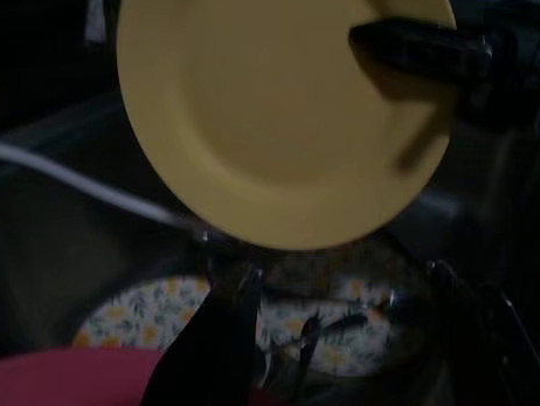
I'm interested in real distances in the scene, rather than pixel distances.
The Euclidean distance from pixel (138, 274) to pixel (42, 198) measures 15.0 cm.
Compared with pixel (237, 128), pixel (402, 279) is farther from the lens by 23.5 cm.
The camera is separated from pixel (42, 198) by 41.2 cm.
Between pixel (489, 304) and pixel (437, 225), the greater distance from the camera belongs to pixel (437, 225).
